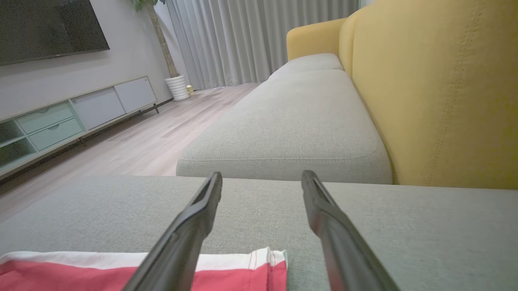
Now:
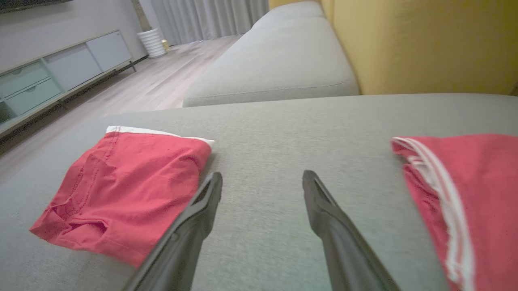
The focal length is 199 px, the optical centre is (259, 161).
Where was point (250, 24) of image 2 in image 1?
[269, 73]
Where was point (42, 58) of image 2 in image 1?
[69, 99]
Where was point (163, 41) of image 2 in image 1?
[188, 86]
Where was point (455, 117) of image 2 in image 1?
out of view
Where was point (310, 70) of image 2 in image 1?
[325, 136]
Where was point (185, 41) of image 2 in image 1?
[209, 87]
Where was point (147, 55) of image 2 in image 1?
[172, 98]
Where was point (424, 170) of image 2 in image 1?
out of view
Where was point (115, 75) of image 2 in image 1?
[139, 115]
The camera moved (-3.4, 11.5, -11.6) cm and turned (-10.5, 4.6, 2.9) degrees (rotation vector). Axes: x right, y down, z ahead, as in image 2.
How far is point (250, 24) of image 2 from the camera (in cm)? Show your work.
In image 1: (269, 73)
Lens distortion: small
Corrected for the turn = (269, 73) rotated by (10.5, -4.6, -2.9) degrees = (247, 25)
Shift in x = 247 - 250 = -3 px, too small to triangulate
Estimated depth ≈ 328.6 cm
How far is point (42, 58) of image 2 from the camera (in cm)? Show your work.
In image 1: (69, 99)
Lens distortion: too large to triangulate
Estimated depth ≈ 160.7 cm
